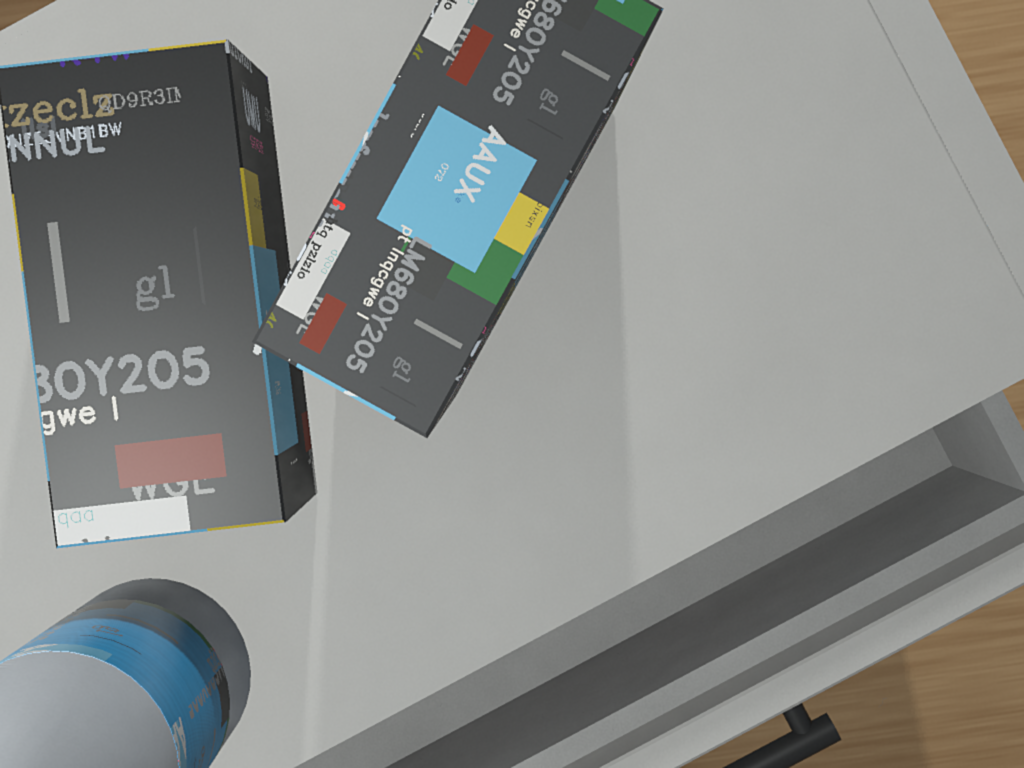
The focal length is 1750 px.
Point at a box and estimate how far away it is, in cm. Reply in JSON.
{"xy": [155, 291], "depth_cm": 45.9}
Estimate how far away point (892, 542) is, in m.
0.61
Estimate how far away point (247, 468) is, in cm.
46.1
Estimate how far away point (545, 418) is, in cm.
53.5
